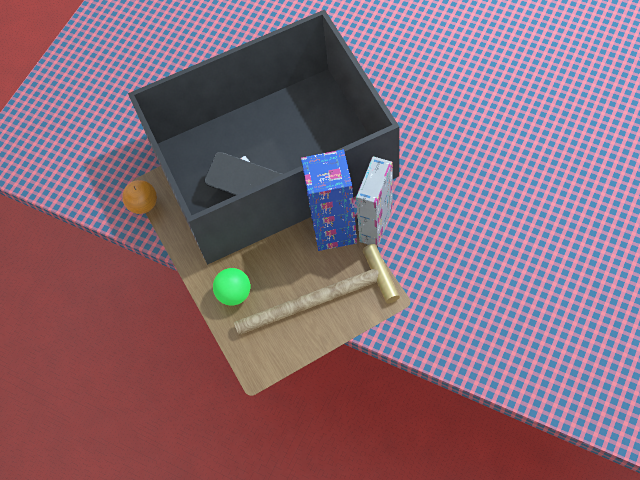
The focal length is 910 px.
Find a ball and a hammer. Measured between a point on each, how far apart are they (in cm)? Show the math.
Ball: at (231, 286), depth ≈ 159.3 cm
Hammer: at (328, 293), depth ≈ 161.6 cm
Offset across the image ≈ 17.0 cm
Depth offset = 161.6 - 159.3 = 2.3 cm
Total distance = sqrt(offset across the image^2 + depth offset^2) = sqrt(17.0^2 + 2.3^2) = 17.2 cm
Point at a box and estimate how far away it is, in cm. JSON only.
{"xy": [375, 201], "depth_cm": 152.7}
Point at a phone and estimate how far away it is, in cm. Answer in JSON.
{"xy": [236, 174], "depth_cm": 170.4}
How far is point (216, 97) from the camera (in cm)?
177.6
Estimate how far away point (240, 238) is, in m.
1.662
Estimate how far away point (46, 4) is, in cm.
304.3
